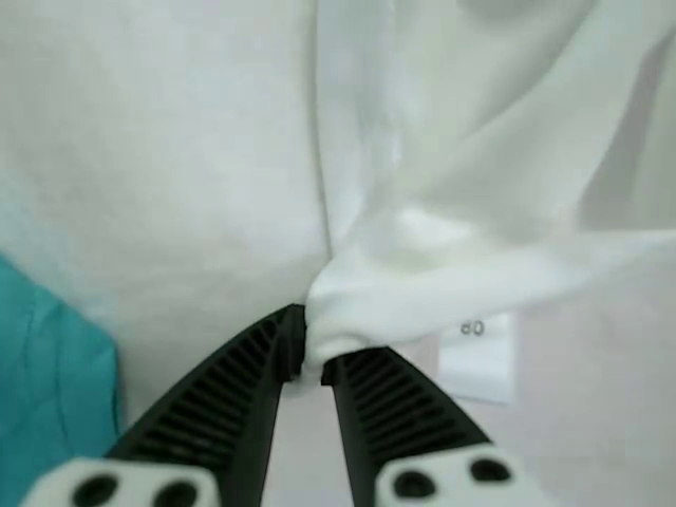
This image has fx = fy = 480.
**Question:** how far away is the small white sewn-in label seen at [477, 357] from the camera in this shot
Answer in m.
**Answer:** 0.122 meters, roughly.

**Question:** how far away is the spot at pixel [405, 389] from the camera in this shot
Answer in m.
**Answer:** 0.097 meters, roughly.

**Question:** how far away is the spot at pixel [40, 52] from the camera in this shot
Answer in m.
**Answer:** 0.110 meters, roughly.

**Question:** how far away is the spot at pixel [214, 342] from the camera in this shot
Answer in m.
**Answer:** 0.126 meters, roughly.

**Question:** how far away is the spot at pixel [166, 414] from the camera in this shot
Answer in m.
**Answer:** 0.089 meters, roughly.

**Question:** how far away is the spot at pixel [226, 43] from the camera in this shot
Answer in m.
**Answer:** 0.106 meters, roughly.

